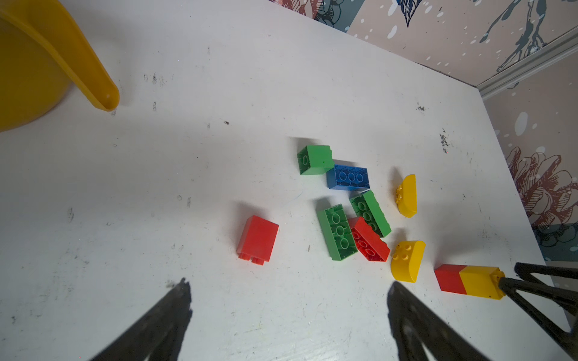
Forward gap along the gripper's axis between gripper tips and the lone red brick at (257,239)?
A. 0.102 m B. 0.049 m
A
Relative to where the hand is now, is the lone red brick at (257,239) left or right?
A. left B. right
A
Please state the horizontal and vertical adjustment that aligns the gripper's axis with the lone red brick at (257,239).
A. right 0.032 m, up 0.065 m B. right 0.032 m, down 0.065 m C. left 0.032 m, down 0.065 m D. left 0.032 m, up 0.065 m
C
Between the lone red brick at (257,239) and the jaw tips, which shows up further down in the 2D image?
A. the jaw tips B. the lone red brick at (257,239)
A
